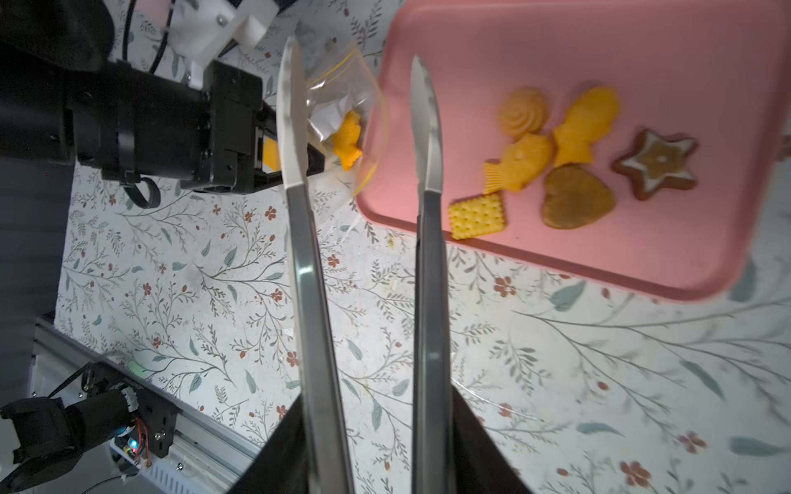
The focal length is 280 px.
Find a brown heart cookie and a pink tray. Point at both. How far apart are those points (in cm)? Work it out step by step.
Brown heart cookie: at (581, 199), depth ≈ 22.2 cm
Pink tray: at (693, 60), depth ≈ 20.9 cm
Offset in the image plane ≈ 12.2 cm
Depth offset = 22.2 - 20.9 = 1.3 cm
Straight-line distance = sqrt(offset in the image plane^2 + depth offset^2) = sqrt(12.2^2 + 1.3^2) = 12.3 cm
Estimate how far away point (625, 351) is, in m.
0.22
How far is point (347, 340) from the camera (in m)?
0.31
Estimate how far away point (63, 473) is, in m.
0.35
